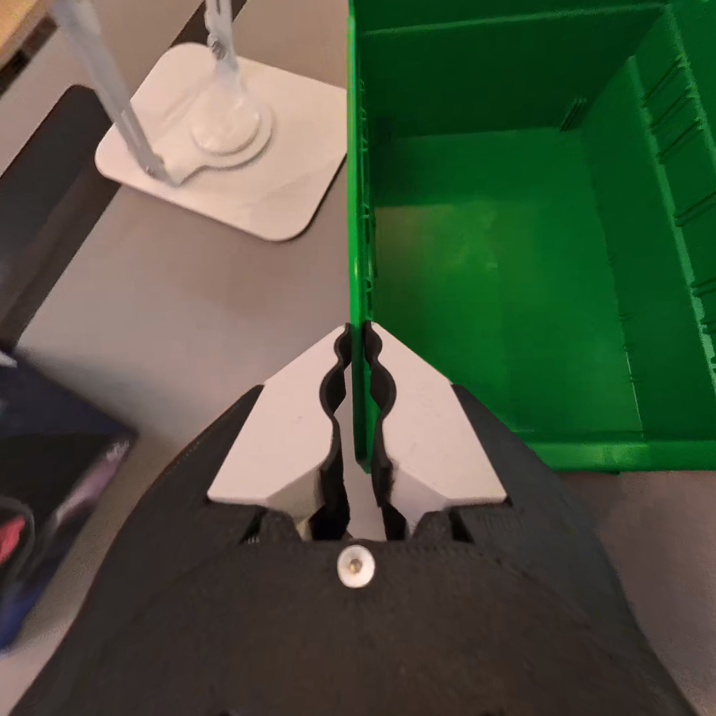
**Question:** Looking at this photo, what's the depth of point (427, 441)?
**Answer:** About 0.076 metres

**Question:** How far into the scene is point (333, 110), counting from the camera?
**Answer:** About 0.282 metres

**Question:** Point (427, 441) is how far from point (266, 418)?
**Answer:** About 0.043 metres

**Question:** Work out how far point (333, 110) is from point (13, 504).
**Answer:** About 0.374 metres

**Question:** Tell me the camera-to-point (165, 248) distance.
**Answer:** About 0.266 metres

